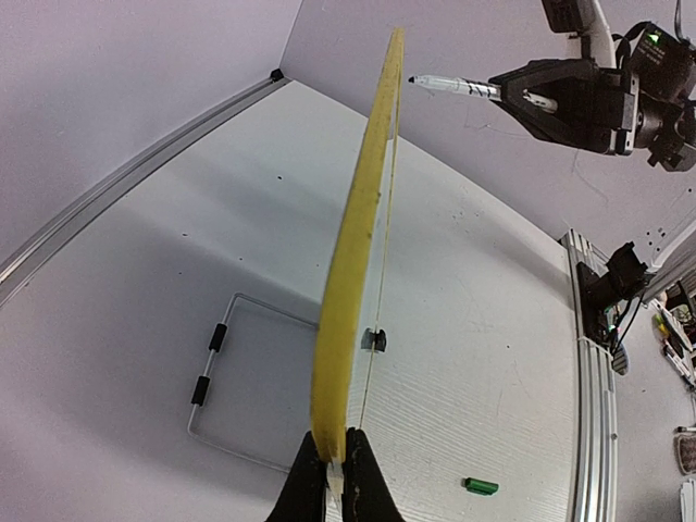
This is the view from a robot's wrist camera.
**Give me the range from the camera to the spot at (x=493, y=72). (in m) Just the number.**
0.597

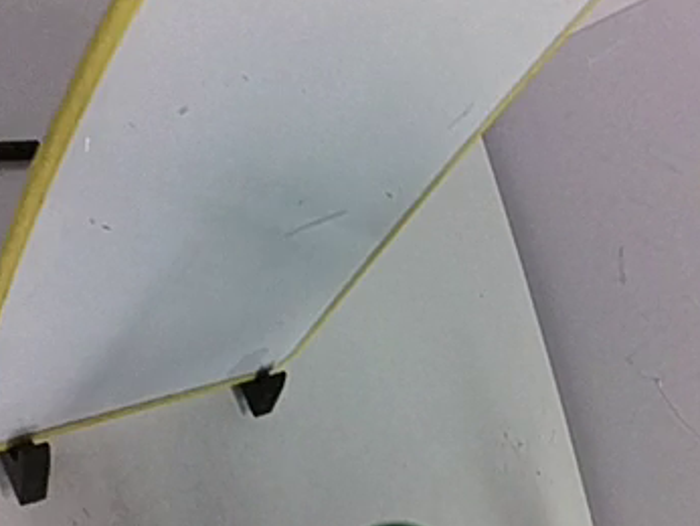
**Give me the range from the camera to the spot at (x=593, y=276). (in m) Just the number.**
0.775

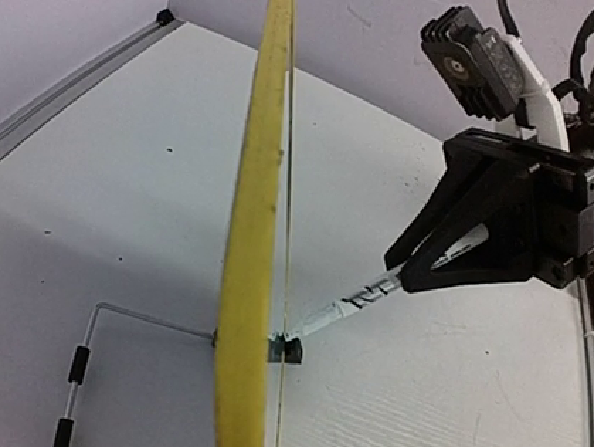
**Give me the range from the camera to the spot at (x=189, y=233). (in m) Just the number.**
0.441

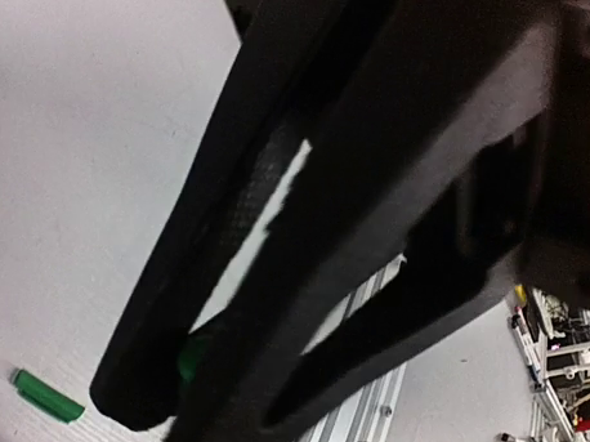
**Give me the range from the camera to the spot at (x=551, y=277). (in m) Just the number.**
0.084

